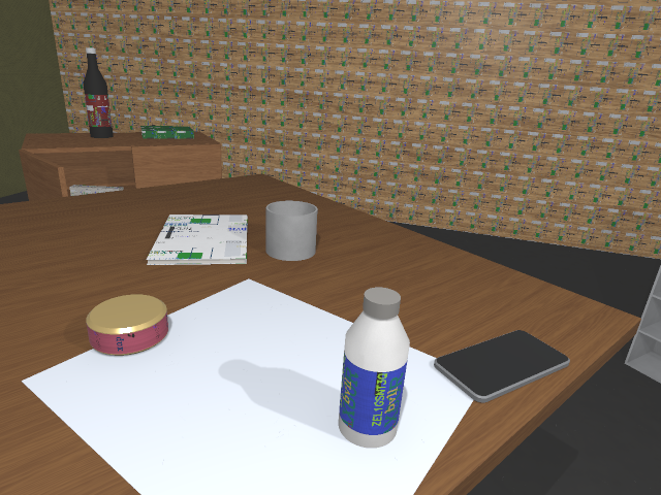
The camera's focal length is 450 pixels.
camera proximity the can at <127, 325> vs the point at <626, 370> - the can at <127, 325>
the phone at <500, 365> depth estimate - 50.2 centimeters
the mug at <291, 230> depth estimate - 73.5 centimeters
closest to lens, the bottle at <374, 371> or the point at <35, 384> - the bottle at <374, 371>
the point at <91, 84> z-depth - 155.0 centimeters
